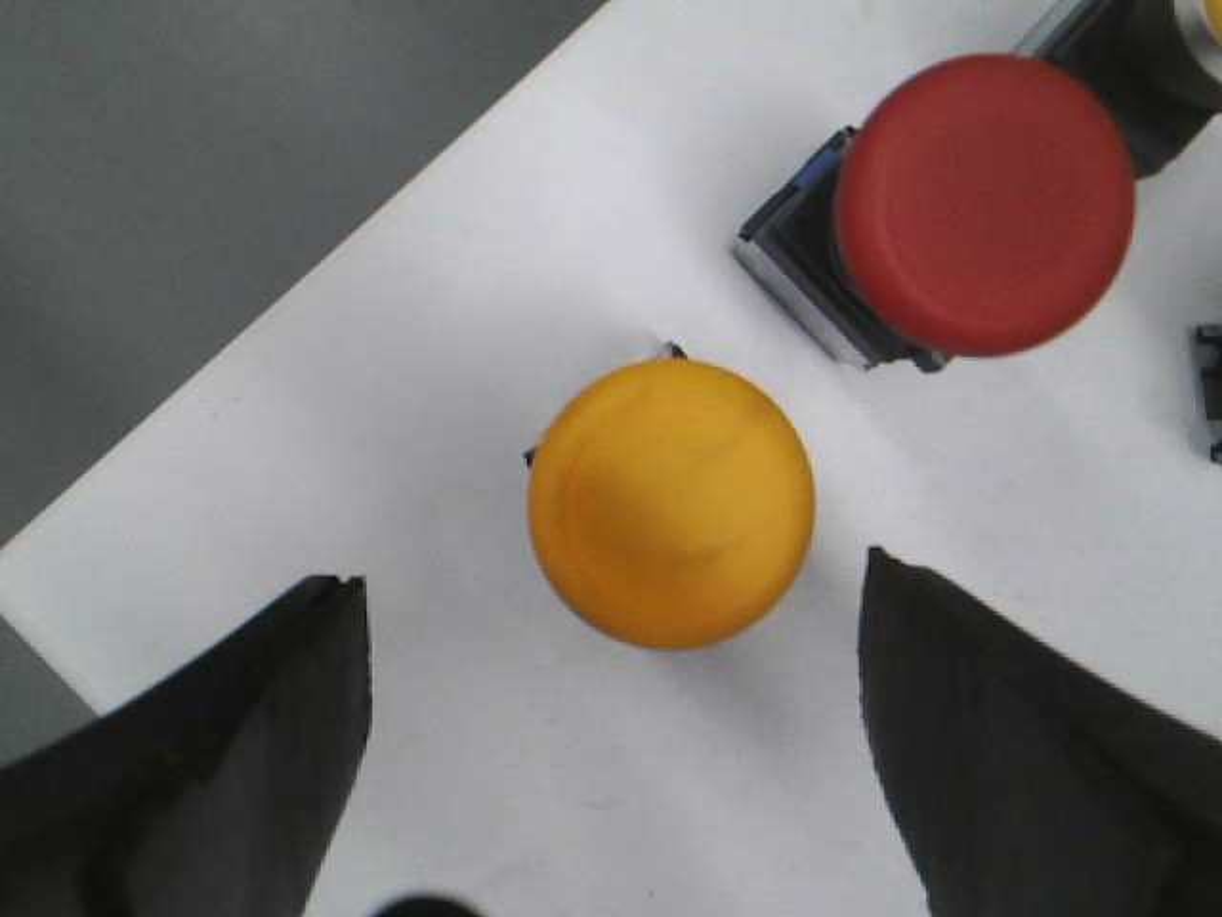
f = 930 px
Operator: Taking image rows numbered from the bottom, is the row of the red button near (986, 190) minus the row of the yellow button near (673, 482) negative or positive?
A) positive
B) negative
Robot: A
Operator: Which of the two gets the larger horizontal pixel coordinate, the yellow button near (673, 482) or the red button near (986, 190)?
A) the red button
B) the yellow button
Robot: A
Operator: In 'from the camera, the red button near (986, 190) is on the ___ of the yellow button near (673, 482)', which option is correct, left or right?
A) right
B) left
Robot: A
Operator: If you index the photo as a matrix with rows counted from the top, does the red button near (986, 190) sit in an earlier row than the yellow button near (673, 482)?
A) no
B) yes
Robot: B
